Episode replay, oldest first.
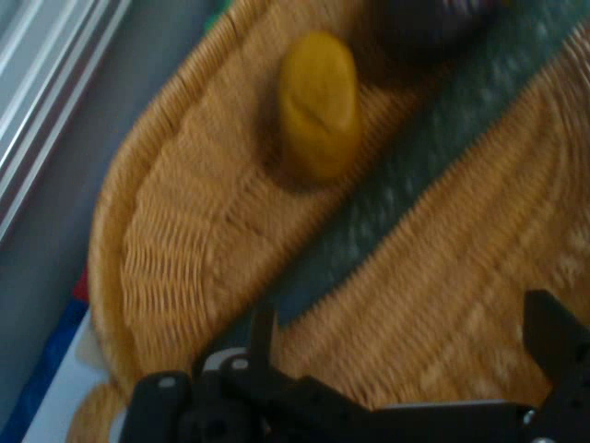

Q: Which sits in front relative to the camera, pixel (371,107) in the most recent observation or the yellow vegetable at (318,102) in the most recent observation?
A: the yellow vegetable at (318,102) in the most recent observation
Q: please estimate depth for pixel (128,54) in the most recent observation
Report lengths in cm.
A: 61.9 cm
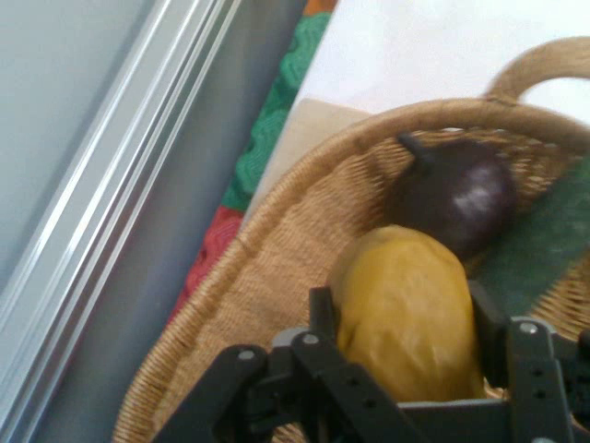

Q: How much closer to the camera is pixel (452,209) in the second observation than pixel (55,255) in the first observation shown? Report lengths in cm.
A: 30.7 cm
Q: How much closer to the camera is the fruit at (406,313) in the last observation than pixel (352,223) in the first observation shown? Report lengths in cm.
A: 16.4 cm
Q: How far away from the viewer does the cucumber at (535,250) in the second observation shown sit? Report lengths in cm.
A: 29.8 cm
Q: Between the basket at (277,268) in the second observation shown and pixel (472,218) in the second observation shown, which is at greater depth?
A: the basket at (277,268) in the second observation shown
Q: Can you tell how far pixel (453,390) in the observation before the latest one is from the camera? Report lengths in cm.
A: 32.8 cm
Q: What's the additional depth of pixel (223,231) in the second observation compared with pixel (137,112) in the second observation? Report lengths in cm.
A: 14.5 cm
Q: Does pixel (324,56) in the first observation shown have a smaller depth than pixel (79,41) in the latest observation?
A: yes
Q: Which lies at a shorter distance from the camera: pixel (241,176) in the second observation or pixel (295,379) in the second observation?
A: pixel (295,379) in the second observation
